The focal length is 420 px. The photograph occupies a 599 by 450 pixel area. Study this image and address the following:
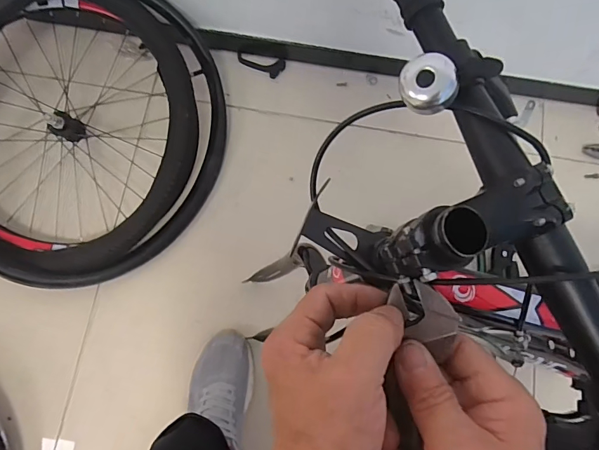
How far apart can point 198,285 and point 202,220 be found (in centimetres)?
12.2

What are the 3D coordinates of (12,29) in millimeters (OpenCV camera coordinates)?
(-515, -350, 747)

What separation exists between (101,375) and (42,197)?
34.7 centimetres

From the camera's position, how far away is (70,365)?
75.3cm

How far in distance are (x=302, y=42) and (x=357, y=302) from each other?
0.677m

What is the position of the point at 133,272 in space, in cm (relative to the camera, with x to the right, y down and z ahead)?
(-30.6, 8.7, 76.9)

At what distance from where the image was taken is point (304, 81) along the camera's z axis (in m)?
0.841

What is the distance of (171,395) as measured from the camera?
0.757m

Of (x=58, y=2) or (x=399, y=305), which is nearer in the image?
(x=399, y=305)

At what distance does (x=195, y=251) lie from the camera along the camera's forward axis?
30.73 inches

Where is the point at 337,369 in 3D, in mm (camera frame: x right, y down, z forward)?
(19, 71, 206)

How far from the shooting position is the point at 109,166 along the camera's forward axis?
0.808 metres

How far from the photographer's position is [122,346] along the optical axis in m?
0.765

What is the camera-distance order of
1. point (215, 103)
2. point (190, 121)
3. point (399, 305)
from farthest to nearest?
point (215, 103), point (190, 121), point (399, 305)

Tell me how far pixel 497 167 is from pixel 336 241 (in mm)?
114

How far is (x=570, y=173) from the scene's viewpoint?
809 millimetres

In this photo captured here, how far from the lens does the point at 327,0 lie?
0.761 m

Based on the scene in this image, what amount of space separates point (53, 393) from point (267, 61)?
746 mm

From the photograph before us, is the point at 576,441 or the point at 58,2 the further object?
the point at 58,2

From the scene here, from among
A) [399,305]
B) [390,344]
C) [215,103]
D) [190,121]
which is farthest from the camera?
[215,103]

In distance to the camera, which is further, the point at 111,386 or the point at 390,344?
the point at 111,386

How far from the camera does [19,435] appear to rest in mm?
718
